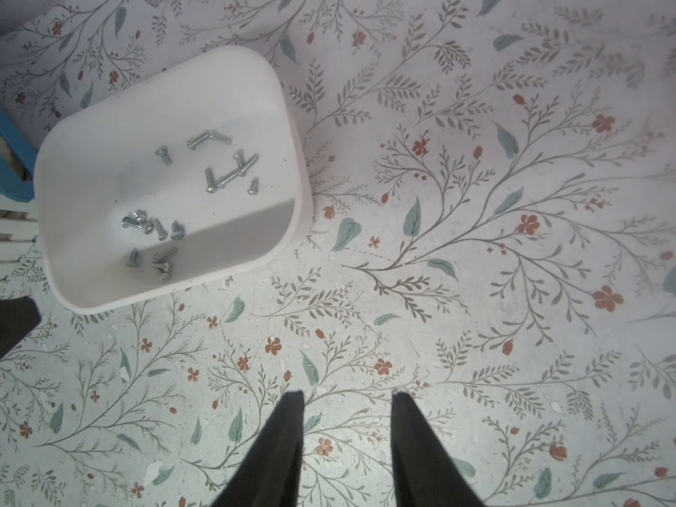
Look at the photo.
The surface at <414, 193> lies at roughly twenty-five centimetres from the camera.
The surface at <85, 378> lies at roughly thirty-three centimetres from the camera.
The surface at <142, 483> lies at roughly thirty-one centimetres from the camera.
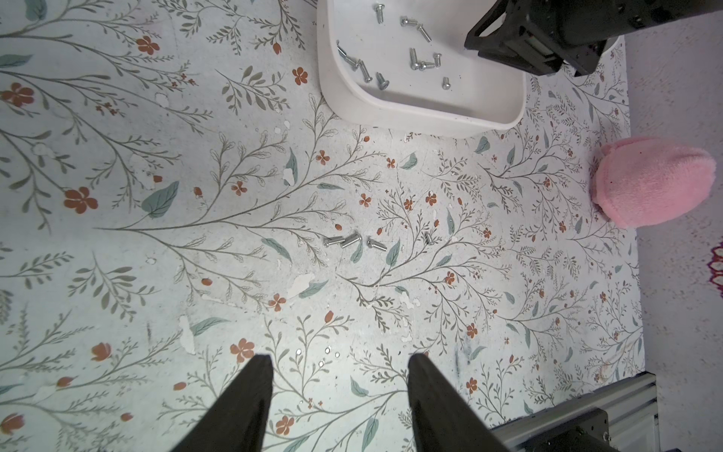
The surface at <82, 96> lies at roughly eighteen centimetres from the camera.
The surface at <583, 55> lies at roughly twenty-one centimetres from the camera.
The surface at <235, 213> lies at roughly twenty-two centimetres from the camera.
